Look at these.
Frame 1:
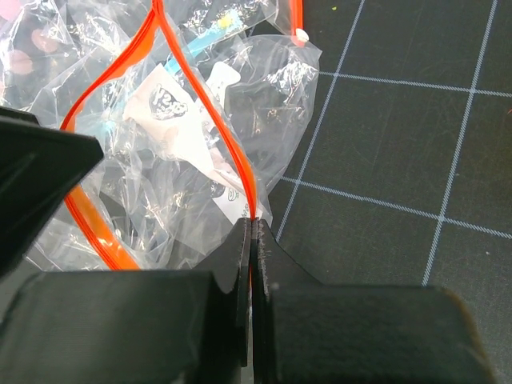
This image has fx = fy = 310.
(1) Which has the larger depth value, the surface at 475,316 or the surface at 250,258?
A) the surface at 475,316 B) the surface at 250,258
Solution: A
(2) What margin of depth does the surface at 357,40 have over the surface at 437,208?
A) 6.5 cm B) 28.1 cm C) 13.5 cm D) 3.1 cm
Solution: A
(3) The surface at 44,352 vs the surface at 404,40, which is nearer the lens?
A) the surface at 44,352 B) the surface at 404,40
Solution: A
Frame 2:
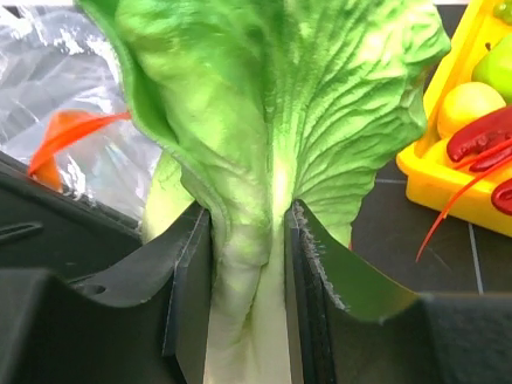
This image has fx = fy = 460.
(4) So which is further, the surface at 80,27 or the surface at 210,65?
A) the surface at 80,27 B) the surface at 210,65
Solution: A
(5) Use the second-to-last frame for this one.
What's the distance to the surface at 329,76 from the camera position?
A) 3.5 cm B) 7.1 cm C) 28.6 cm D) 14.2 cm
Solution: C
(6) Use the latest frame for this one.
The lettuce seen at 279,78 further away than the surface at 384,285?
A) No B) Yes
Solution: B
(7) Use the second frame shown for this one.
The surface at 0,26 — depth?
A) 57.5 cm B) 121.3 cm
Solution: A
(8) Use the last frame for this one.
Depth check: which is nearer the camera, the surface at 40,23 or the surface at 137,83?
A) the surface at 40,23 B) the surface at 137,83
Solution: B
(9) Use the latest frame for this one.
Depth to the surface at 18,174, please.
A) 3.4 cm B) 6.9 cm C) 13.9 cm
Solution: C
